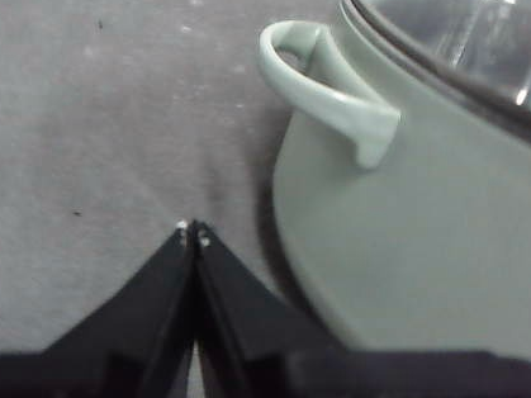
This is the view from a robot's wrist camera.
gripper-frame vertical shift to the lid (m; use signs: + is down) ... -0.013
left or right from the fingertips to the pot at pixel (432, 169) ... right
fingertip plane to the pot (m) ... 0.058
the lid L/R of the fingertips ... right
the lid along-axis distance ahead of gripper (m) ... 0.212
